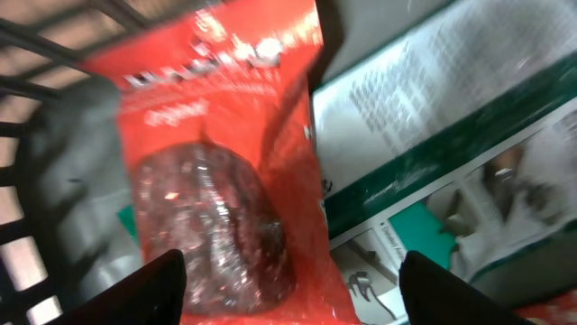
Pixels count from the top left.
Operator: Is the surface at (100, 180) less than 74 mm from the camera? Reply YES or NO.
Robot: NO
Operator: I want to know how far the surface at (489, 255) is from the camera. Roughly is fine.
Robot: Around 149 mm
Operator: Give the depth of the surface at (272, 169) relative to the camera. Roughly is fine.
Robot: Around 136 mm
